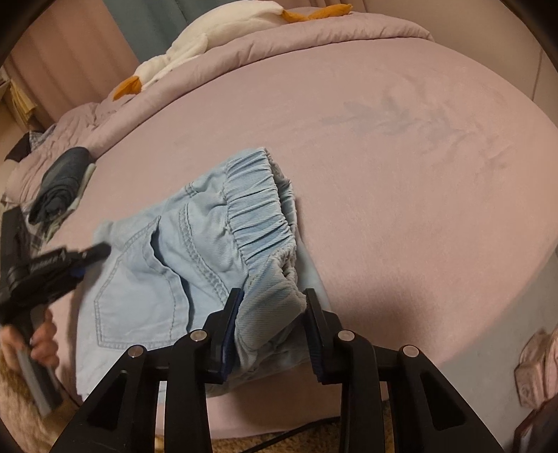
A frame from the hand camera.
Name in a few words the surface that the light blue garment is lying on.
A pink bed
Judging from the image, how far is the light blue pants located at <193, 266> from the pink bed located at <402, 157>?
7.7 inches
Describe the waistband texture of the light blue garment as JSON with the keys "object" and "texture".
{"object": "light blue garment", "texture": "gathered and ribbed"}
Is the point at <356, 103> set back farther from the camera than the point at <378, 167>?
Yes
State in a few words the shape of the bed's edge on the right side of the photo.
Rounded, curved
